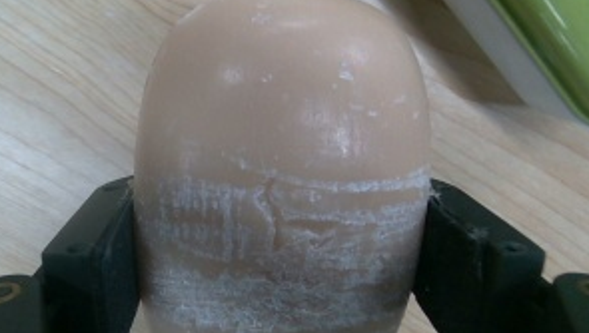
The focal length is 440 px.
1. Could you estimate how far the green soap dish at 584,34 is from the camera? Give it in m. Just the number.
0.094
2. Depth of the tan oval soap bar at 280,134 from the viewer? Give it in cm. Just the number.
6.7
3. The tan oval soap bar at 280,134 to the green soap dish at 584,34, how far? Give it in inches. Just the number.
2.7
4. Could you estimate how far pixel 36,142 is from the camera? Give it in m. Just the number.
0.117
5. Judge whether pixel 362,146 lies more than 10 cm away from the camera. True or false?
False
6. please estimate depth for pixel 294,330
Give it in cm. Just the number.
7.6
